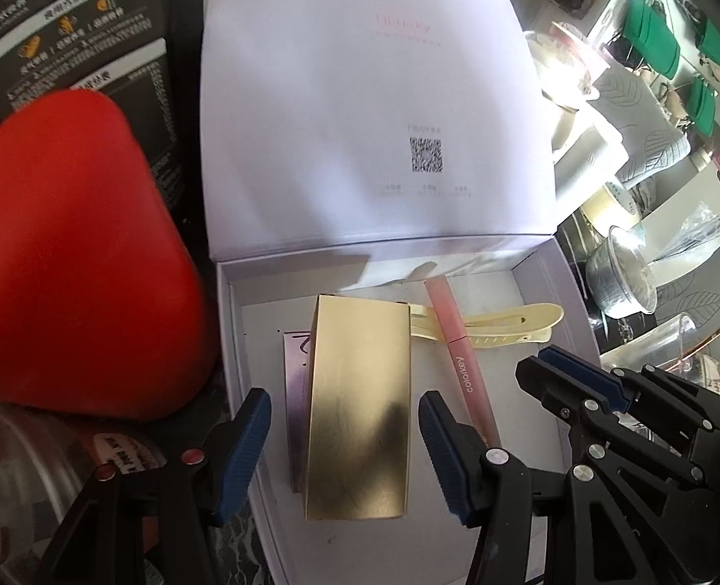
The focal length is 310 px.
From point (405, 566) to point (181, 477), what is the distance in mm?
167

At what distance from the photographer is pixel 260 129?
12.8 centimetres

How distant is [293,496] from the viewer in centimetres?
14.7

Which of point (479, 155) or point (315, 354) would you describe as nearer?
point (315, 354)

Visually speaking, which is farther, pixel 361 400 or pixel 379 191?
pixel 379 191

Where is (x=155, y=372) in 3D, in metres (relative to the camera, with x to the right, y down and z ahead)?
(-0.079, 0.030, 0.100)

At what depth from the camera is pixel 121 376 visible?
8.1 cm

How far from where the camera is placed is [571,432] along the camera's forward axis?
9.7 centimetres

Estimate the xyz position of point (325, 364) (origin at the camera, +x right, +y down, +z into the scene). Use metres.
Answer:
(-0.014, 0.030, 0.128)

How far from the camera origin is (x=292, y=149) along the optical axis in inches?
5.28

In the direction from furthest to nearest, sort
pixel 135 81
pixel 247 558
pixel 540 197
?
pixel 540 197 > pixel 247 558 > pixel 135 81

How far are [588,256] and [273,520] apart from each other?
0.388 m

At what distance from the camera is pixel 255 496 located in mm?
103

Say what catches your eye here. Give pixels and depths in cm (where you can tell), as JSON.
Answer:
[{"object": "domed pot", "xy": [568, 66]}, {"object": "gold box", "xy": [361, 407], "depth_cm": 12.4}, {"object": "white box", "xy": [542, 285], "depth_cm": 21.3}]

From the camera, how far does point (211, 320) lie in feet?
0.491

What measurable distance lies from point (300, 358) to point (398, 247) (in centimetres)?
8.0

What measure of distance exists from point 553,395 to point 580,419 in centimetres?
2.2

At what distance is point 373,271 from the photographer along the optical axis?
0.605 ft
